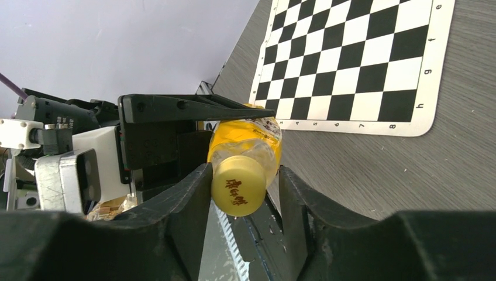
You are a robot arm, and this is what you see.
1. Does the yellow cap at <240, 180> measure wider than 1.8 cm? Format: JSON
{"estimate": true}
2. how far and which way, in camera directions (left/right, up/down, forward/back), is the yellow bottle at <252, 148> from the yellow cap at <240, 180>? Report lengths in cm. Use signs: + is right and down and forward. Format: JSON
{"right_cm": 0.7, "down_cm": -1.5, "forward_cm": 3.1}
